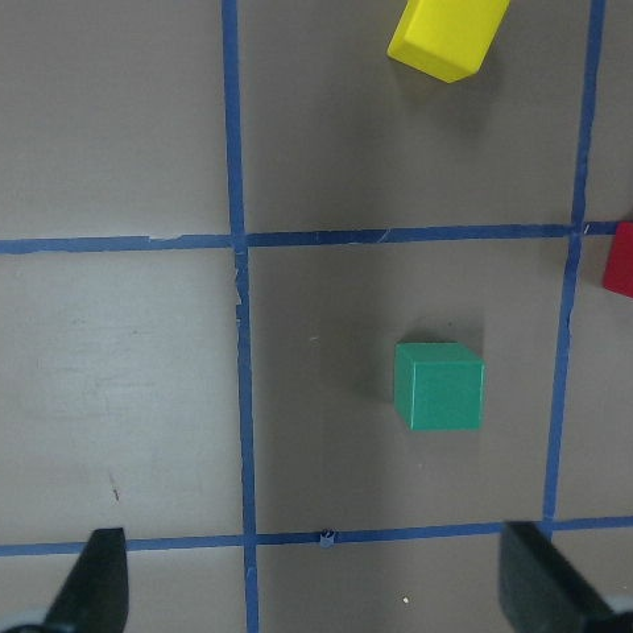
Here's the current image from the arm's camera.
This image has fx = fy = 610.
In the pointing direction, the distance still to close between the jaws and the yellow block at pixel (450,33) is 8.9 in.
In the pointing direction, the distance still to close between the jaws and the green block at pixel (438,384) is 9.9 in.
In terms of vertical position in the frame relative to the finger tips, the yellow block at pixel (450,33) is further up.
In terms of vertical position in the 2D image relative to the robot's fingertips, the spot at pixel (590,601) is further down.
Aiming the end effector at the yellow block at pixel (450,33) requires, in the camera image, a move up.
